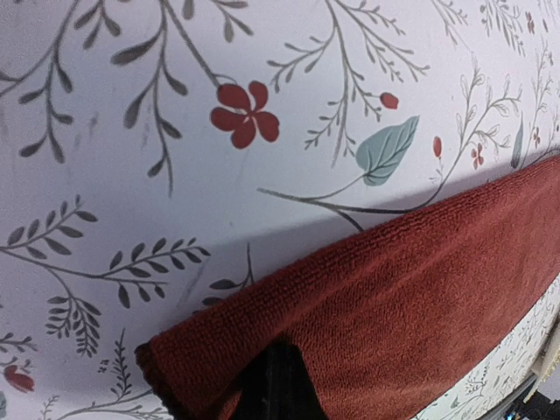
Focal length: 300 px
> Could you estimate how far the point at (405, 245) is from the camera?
Roughly 0.10 metres from the viewpoint.
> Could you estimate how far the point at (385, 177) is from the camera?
Roughly 0.10 metres from the viewpoint.
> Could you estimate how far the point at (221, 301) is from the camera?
Roughly 0.08 metres from the viewpoint.
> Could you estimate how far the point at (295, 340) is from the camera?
Roughly 0.09 metres from the viewpoint.
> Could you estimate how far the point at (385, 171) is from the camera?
Roughly 0.10 metres from the viewpoint.
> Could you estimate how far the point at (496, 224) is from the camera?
Roughly 0.13 metres from the viewpoint.
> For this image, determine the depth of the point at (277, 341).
That's 0.09 metres.
